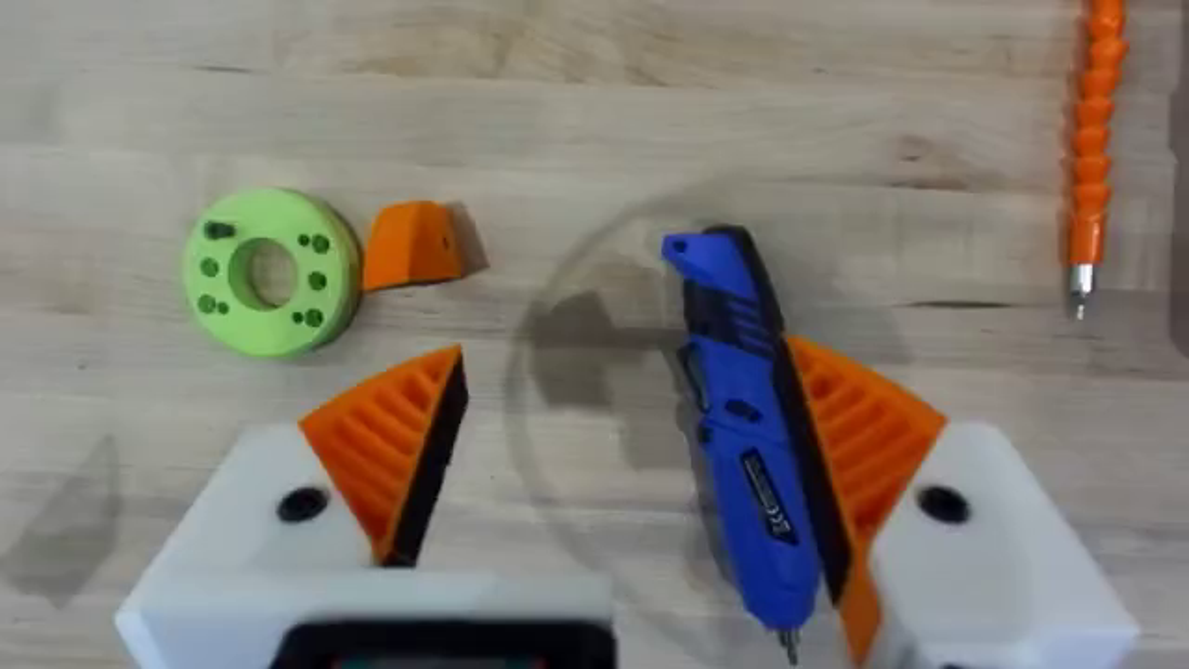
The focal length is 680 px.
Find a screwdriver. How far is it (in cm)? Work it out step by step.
Position in the image: (745, 428)
Opposite edges: (694, 233), (808, 618)
Span in the image = √((808 - 694)² + (618 - 233)²) = 402 px
Physical span ≈ 19.7 cm
Distance = focal length · physical span / span in the image = 680 · 19.7 / 402 = 33.3 cm
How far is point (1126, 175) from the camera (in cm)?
34.4
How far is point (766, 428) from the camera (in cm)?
32.3
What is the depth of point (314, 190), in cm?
36.6
